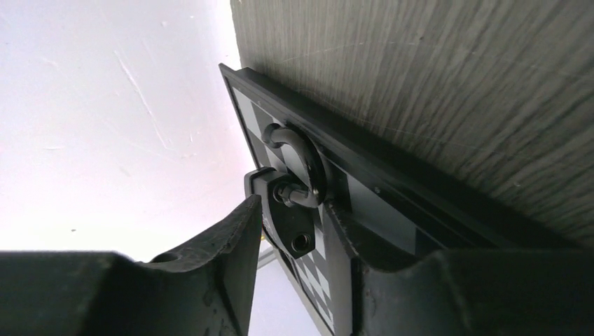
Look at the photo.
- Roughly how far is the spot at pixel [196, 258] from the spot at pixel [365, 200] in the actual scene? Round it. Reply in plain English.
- approx 7 cm
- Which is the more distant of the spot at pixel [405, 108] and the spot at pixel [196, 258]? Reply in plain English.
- Probably the spot at pixel [405, 108].
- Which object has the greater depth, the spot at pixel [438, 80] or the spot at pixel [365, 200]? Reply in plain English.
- The farther one is the spot at pixel [365, 200].
